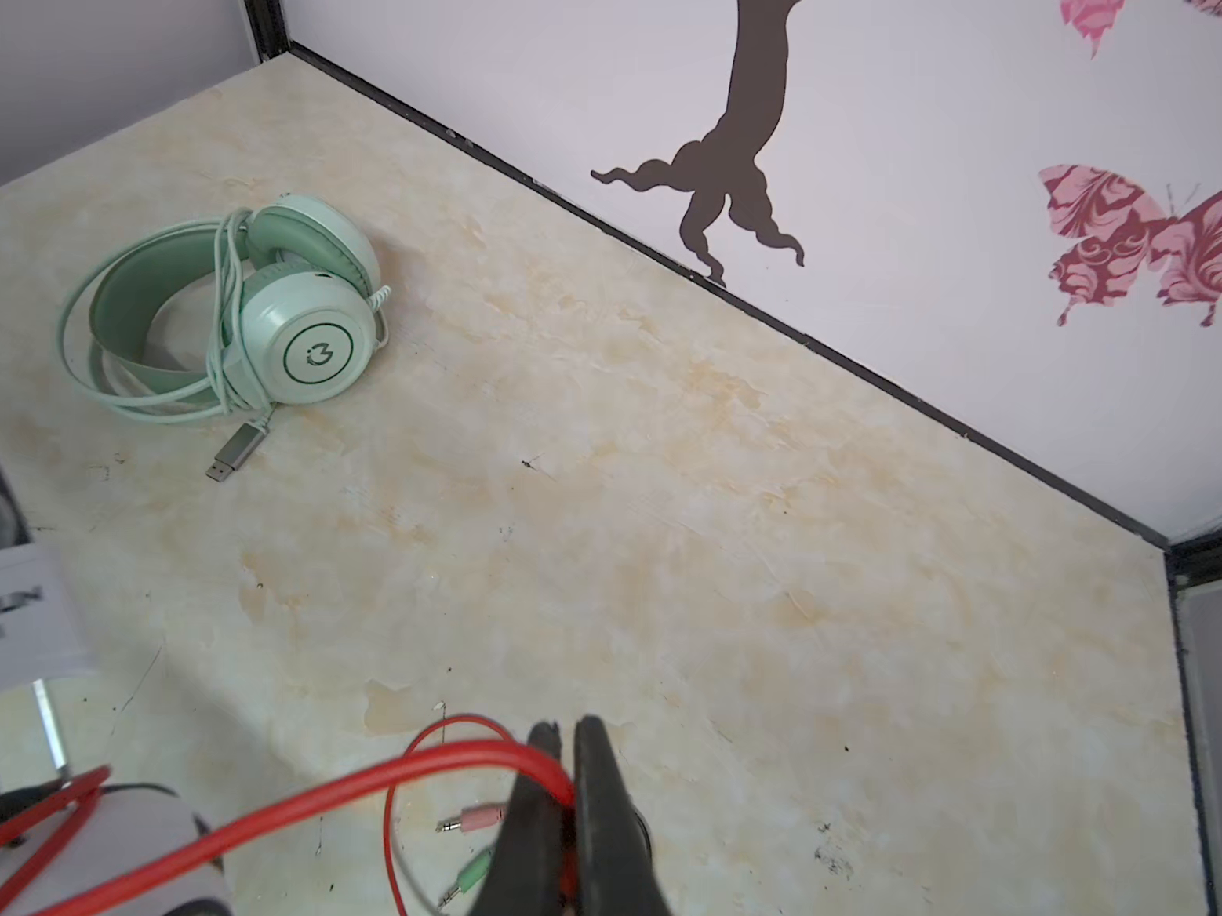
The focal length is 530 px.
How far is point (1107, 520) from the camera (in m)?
0.531
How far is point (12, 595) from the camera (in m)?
0.123
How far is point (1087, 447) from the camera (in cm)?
54.7
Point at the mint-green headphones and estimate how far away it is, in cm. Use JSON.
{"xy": [298, 335], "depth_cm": 37.0}
